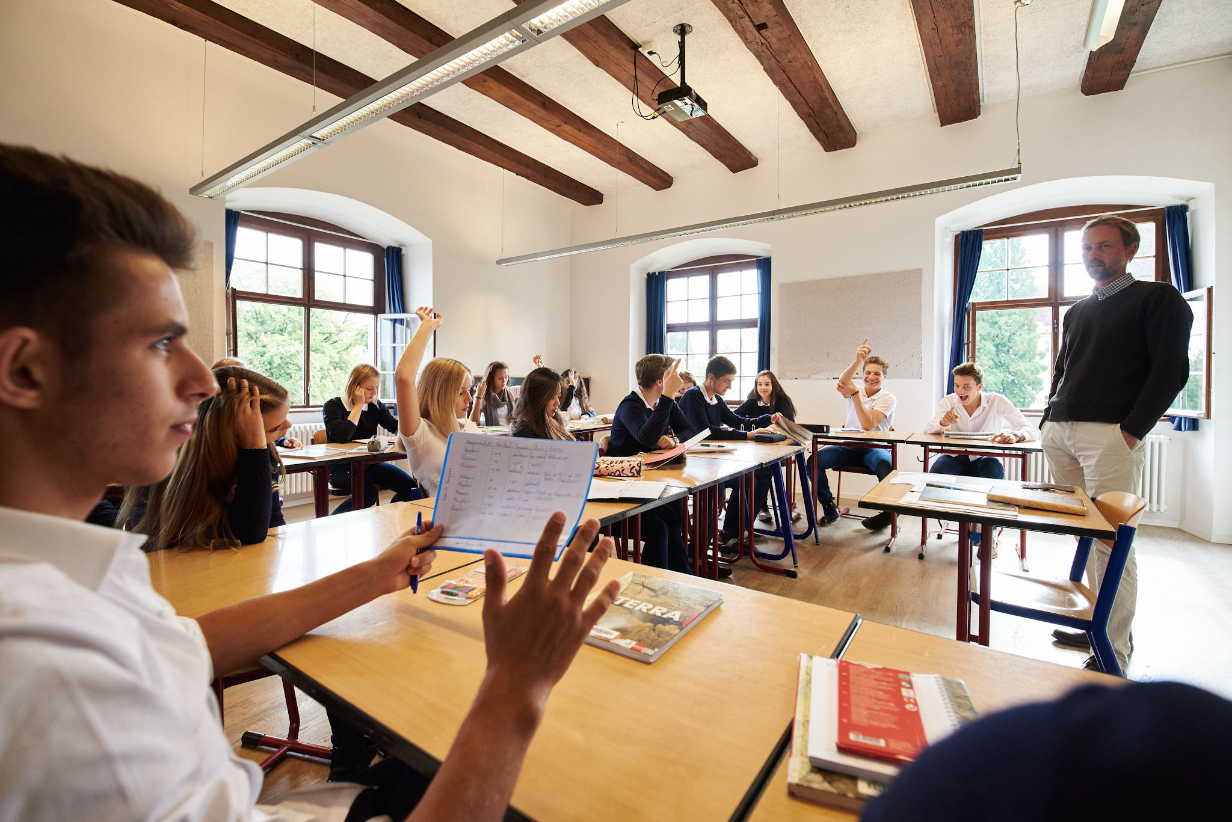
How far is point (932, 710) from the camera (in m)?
0.715
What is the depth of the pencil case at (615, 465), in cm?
267.4
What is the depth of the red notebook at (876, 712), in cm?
71.5
